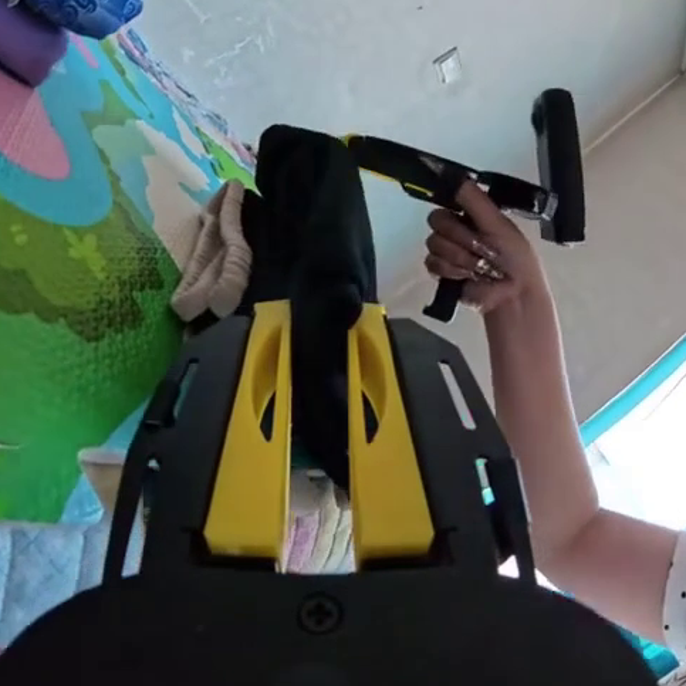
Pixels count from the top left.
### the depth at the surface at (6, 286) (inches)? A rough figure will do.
about 6 in

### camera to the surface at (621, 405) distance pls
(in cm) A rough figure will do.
about 194 cm

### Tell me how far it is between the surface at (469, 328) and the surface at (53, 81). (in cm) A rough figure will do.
about 232 cm

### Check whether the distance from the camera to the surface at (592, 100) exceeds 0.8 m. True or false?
true

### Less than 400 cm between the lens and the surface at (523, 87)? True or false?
true

